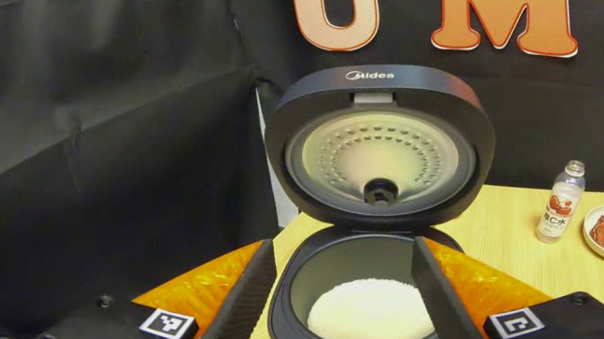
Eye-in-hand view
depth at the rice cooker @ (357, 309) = 37 centimetres
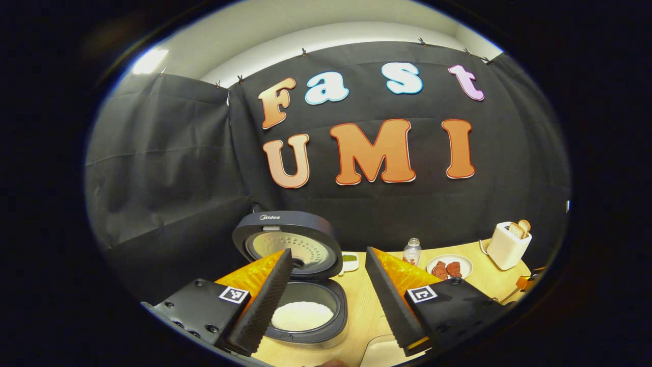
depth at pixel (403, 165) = 63 centimetres
